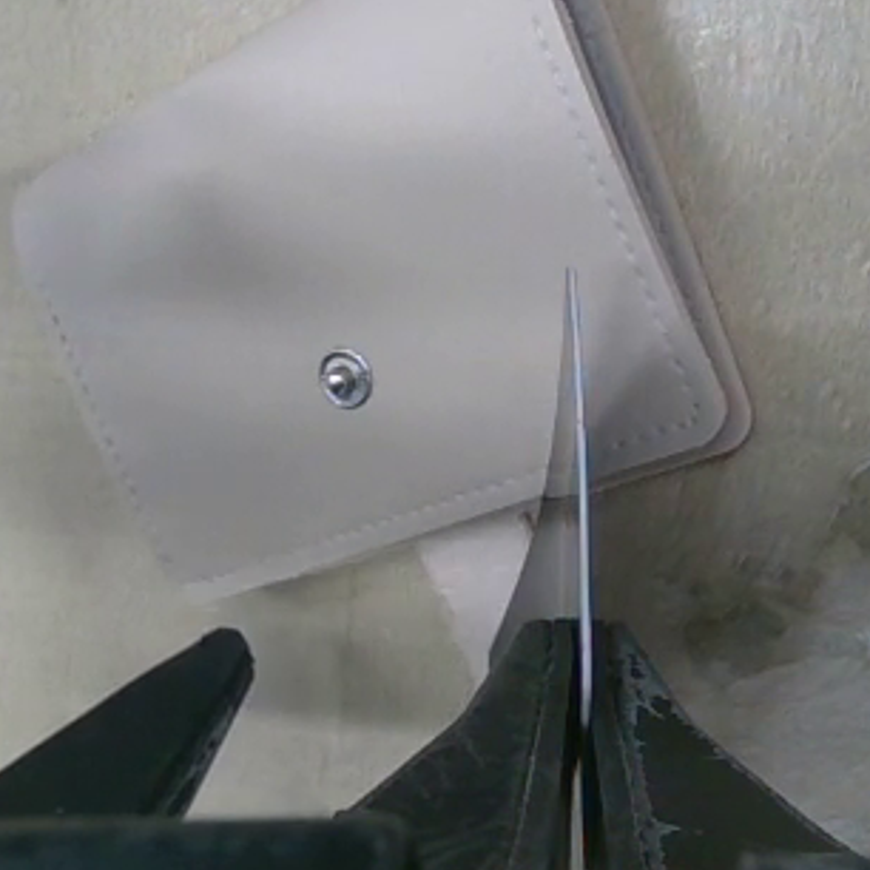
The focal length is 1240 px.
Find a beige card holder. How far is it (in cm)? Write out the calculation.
Location: (353, 197)
Opposite edges: (272, 26), (454, 522)
Apparent size = √((454 - 272)² + (522 - 26)²) = 528 px
Physical size ≈ 7.4 cm
Distance = focal length × physical size / apparent size = 1240 × 7.4 / 528 = 17.4 cm
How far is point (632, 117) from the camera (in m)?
0.162
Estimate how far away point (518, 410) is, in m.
0.170
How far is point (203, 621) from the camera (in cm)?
23.0
